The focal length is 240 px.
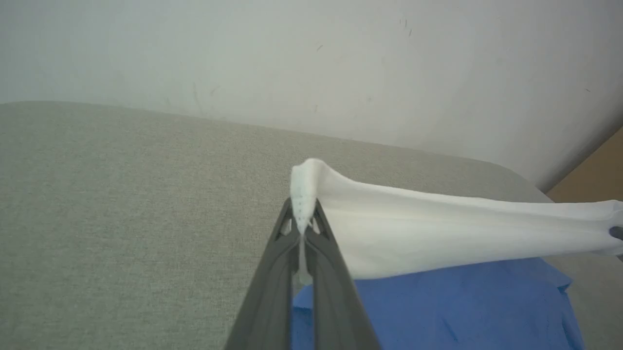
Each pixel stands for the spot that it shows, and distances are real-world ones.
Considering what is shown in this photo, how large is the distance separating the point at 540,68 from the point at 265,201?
0.798 metres

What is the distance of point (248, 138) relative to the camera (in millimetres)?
370

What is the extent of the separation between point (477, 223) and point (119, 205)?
0.328 meters

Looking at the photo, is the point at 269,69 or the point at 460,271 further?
the point at 269,69

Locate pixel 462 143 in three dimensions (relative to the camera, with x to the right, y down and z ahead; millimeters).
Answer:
(481, -82, 743)

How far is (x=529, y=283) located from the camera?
25.7cm

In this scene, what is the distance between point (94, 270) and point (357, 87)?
558 mm

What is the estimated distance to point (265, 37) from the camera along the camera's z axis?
1.551ft

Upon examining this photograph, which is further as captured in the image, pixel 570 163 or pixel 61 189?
pixel 570 163

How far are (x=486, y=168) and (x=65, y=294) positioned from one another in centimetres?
64.6

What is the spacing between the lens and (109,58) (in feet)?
1.493

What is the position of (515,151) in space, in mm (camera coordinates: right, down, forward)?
(717, -60, 808)

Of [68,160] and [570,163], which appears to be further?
[570,163]

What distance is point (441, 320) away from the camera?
206 mm

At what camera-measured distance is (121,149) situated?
0.289m

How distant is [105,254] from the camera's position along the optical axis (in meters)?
0.192

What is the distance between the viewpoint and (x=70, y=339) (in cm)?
14.8

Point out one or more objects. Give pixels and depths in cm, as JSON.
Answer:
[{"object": "pale wall", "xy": [312, 58], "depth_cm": 51.2}]
